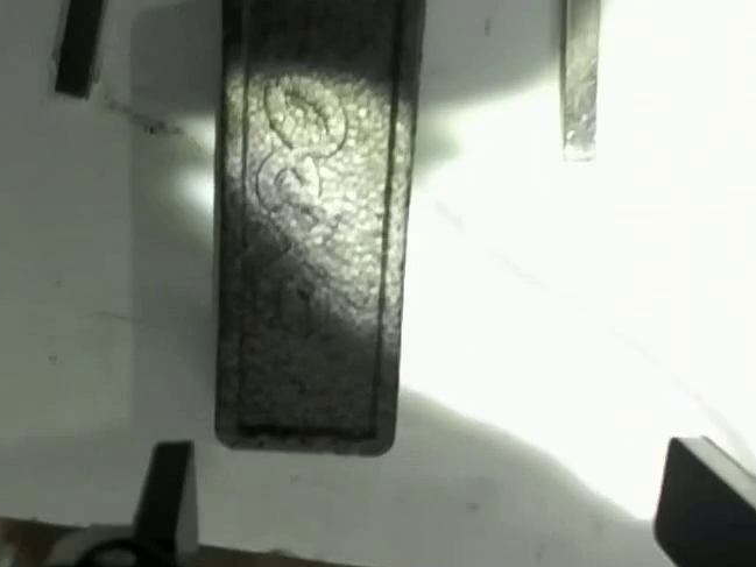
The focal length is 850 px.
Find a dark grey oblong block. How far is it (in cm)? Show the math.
Position in the image: (323, 28)
Opposite edges: (217, 206), (407, 213)
Span in the image = √((407 − 217)² + (213 − 206)²) = 190 px
Real span ≈ 4.9 cm
Distance from the camera = focal length × real span ÷ span in the image = 850 × 4.9 ÷ 190 = 21.9 cm
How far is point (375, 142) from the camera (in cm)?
21.5
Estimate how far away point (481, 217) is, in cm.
24.2
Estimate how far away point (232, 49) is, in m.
0.213
